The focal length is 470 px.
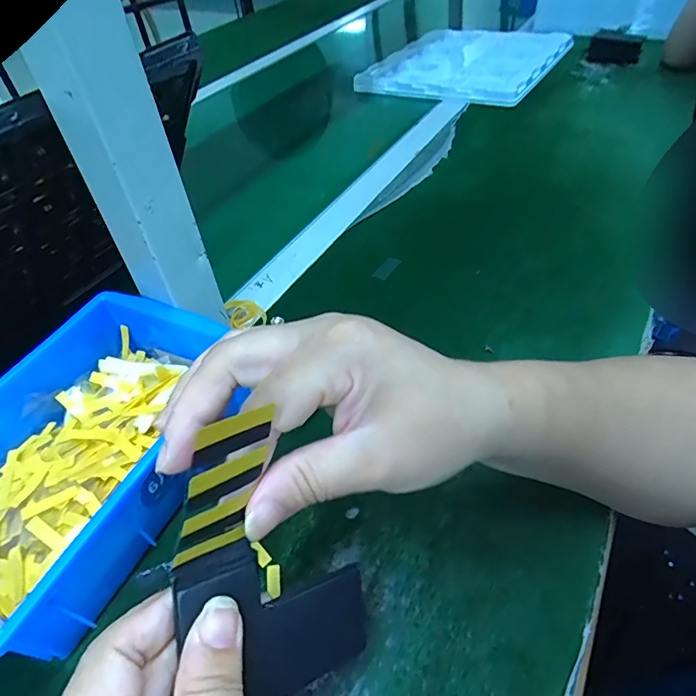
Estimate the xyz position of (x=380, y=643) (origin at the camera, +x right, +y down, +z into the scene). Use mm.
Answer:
(17, 150, 240)

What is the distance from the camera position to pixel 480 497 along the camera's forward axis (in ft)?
0.930

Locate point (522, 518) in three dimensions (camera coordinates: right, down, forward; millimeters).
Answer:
(102, 100, 278)

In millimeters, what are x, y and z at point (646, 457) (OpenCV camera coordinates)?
(148, 55, 236)

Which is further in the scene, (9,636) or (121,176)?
(121,176)

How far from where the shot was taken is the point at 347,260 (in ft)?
1.520

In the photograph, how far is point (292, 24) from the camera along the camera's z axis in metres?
1.389

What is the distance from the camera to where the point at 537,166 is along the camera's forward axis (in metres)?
0.610

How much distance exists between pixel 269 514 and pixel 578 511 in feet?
0.671

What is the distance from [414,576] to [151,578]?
0.516 ft

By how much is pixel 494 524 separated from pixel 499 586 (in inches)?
1.33

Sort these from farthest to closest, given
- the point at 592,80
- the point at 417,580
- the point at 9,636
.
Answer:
the point at 592,80 → the point at 417,580 → the point at 9,636

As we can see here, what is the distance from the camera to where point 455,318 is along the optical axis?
41.7 cm

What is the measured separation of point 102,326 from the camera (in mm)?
351

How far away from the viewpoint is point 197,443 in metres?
0.134

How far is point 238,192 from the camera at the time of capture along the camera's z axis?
5.981ft

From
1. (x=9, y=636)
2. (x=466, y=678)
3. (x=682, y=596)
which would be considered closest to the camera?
(x=9, y=636)

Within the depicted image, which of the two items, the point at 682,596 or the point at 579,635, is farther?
the point at 682,596

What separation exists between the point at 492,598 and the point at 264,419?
0.586 ft

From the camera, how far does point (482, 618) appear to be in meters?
0.244

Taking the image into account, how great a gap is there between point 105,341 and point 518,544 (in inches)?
12.42

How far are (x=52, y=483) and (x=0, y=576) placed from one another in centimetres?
5.2
